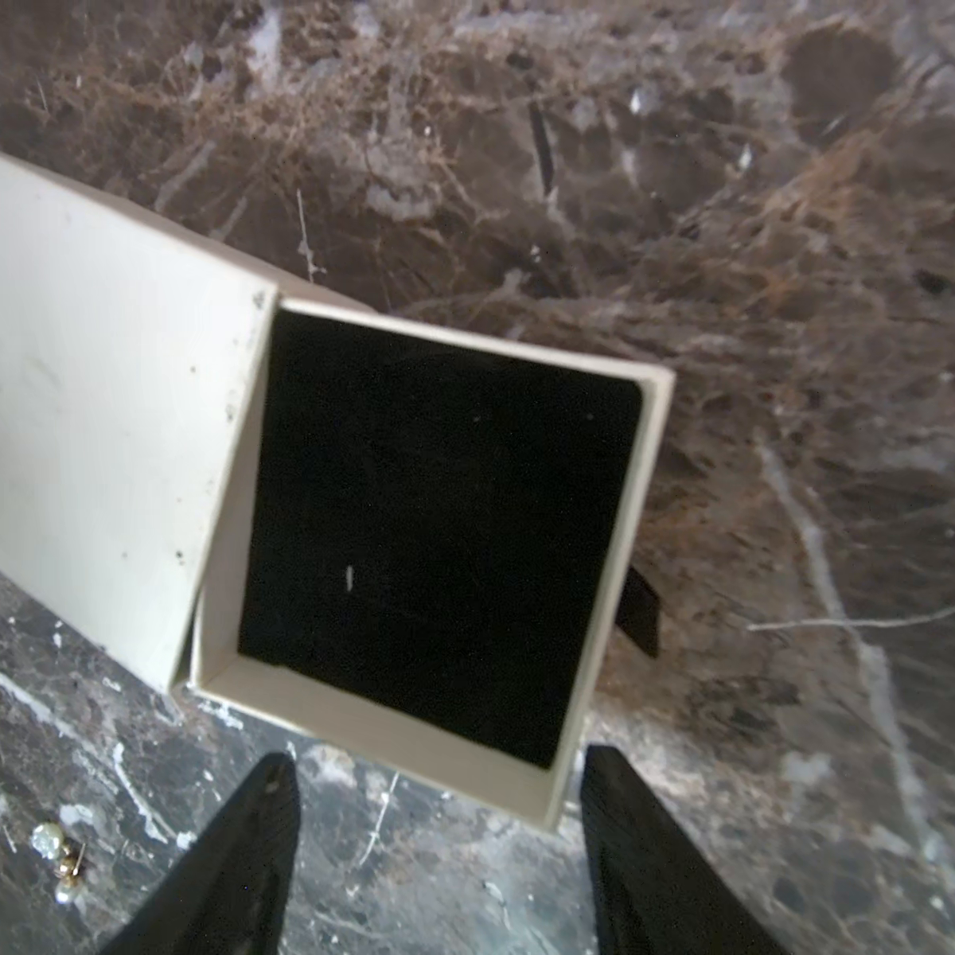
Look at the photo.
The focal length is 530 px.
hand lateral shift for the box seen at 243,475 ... 0.038 meters left
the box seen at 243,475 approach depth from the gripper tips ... 0.027 meters
